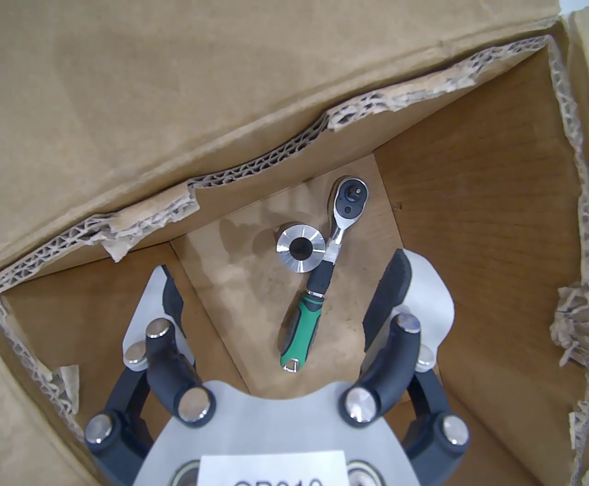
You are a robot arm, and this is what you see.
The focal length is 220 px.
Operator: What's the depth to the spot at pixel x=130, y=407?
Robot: 71 mm
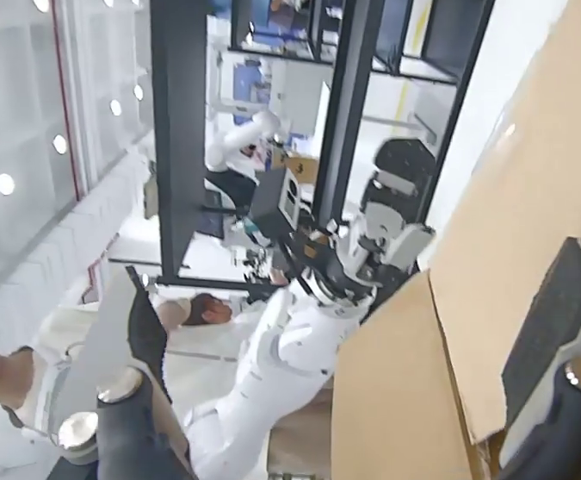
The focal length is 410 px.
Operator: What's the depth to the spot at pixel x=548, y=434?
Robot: 59 mm
